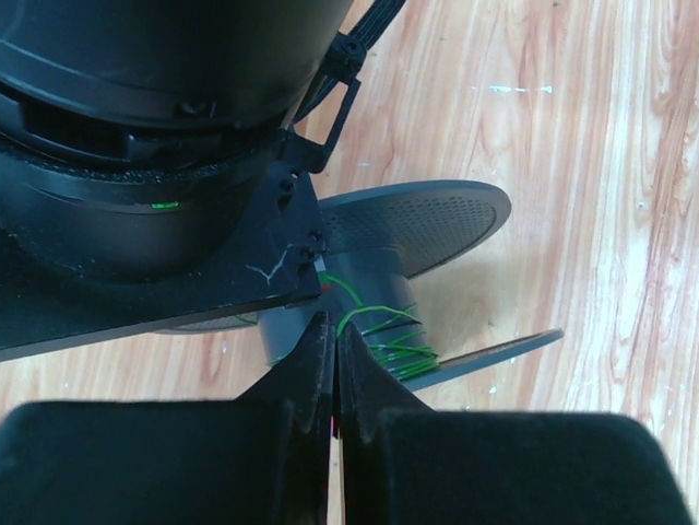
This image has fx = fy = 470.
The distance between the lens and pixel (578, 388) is 30 centimetres.
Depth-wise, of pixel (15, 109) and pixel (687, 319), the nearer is pixel (15, 109).
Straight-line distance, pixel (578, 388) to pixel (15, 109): 33 centimetres.
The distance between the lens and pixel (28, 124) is 6 centimetres.
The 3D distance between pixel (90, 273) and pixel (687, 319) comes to 33 centimetres.
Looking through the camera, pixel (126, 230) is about 8 centimetres away.
